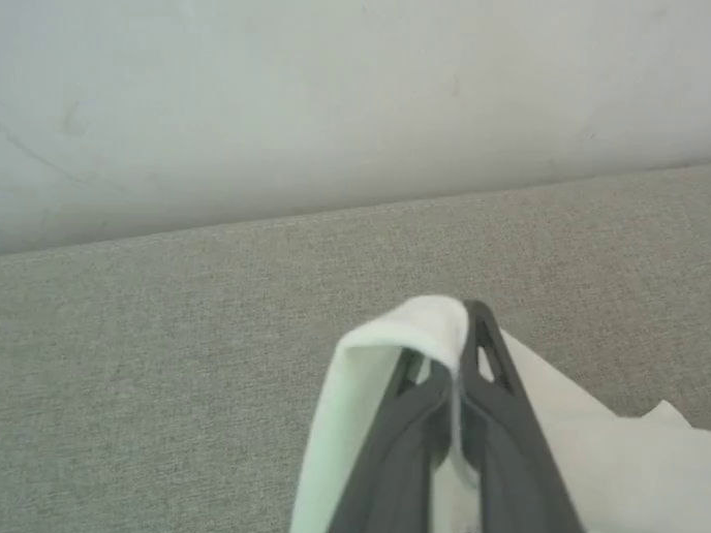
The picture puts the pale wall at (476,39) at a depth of 11 inches.
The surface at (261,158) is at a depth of 15 inches.
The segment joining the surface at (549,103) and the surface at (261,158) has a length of 8 inches.
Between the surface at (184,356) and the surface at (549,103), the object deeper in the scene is the surface at (549,103).
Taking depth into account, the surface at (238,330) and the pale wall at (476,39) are 8 inches apart.
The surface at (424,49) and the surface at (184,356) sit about 8 inches from each other.
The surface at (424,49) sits 12 inches from the camera.
